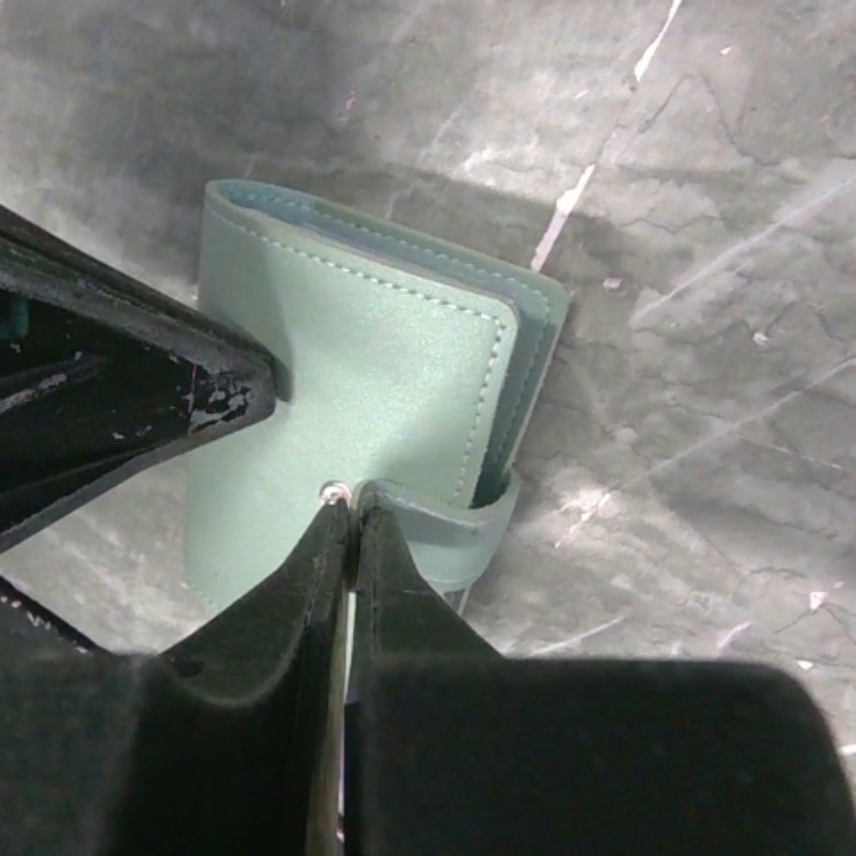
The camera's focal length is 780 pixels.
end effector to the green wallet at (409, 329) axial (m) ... 0.018
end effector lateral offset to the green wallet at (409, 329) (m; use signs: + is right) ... 0.009
